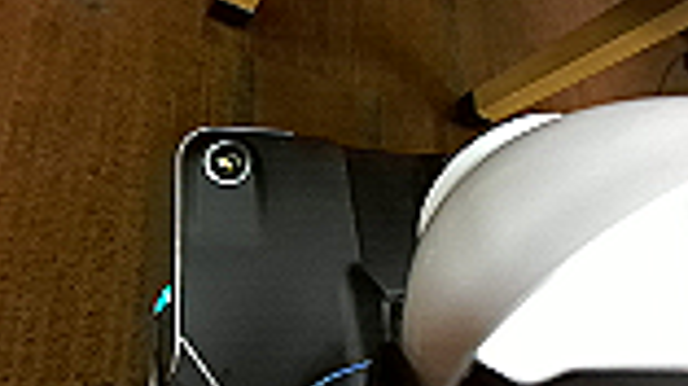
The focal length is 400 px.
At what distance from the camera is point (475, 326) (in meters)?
0.092

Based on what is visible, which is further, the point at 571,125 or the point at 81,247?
the point at 81,247

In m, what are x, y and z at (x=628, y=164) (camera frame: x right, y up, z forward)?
(0.066, 0.007, 0.091)

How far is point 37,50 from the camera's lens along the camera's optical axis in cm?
66.8

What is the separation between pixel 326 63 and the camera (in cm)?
94.9

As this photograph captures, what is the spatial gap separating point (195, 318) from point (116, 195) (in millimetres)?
365

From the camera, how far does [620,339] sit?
15.7cm

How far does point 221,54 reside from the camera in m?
0.817

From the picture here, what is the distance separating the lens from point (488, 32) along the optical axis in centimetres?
128.9

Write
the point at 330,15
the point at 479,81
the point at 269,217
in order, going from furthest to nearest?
1. the point at 479,81
2. the point at 330,15
3. the point at 269,217

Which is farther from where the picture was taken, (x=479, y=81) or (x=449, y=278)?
(x=479, y=81)

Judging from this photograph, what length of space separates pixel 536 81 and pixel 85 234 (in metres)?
0.959

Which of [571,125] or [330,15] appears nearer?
[571,125]

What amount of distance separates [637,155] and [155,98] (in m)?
0.783

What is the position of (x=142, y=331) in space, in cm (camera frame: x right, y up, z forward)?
(-32.2, -22.1, 64.3)

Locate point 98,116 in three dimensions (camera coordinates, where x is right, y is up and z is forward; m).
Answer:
(-0.420, 0.132, 0.686)

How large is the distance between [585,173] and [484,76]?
1247mm

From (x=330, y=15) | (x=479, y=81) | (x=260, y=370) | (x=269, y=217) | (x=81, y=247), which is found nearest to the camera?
(x=260, y=370)

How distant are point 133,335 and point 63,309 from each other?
0.350 ft

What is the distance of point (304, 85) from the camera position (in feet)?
2.969

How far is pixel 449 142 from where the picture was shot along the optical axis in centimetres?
110.0

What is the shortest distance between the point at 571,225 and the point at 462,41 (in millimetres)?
1264

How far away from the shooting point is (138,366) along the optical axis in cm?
63.0
